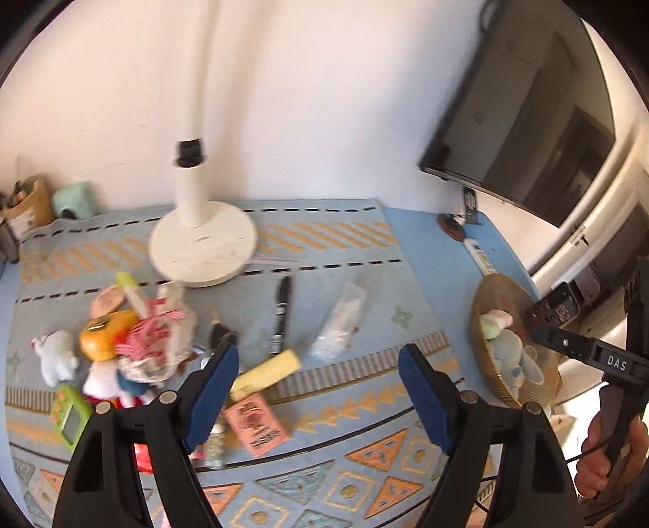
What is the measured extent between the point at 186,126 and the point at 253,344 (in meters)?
0.253

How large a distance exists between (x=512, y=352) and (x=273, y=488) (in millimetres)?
357

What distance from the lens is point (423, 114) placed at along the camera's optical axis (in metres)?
0.335

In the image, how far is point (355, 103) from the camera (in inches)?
12.72

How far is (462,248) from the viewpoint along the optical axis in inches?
19.28

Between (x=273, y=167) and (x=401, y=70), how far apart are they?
0.885ft

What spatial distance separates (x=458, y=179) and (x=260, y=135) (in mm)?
320

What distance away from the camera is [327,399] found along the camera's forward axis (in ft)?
0.827

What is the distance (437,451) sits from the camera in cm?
23.2

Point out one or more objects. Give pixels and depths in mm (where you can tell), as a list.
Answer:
- green handheld toy [68, 417]
- pale yellow bar [266, 373]: 238 mm
- pink card [256, 425]: 210 mm
- white fan stand [202, 247]: 311 mm
- clear plastic bag [338, 325]
- small white plush [57, 358]

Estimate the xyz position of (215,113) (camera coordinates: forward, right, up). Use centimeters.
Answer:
(27.1, -14.4, 22.8)

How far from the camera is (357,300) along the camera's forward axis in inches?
13.15

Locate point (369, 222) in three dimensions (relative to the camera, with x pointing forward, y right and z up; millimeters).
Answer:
(440, 92, 100)

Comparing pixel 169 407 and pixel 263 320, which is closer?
pixel 169 407

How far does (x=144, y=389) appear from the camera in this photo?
7.40 inches

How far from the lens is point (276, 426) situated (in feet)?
0.705

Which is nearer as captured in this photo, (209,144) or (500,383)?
(500,383)

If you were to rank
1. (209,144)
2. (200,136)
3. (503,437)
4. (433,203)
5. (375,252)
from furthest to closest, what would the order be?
(433,203), (375,252), (209,144), (200,136), (503,437)
